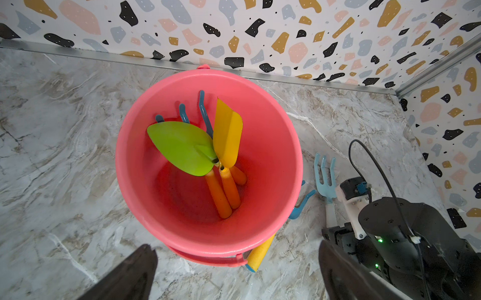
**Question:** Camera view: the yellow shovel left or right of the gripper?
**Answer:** left

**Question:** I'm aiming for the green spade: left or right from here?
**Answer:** left

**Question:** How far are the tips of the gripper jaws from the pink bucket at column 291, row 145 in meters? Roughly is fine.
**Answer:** roughly 0.16 metres

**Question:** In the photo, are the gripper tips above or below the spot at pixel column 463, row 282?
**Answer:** above

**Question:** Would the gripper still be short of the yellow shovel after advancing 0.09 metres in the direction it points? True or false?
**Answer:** true

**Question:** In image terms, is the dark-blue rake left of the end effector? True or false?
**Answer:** true

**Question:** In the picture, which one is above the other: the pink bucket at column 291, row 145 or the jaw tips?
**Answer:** the pink bucket at column 291, row 145

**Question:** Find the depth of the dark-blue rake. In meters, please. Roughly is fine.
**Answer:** roughly 0.26 metres

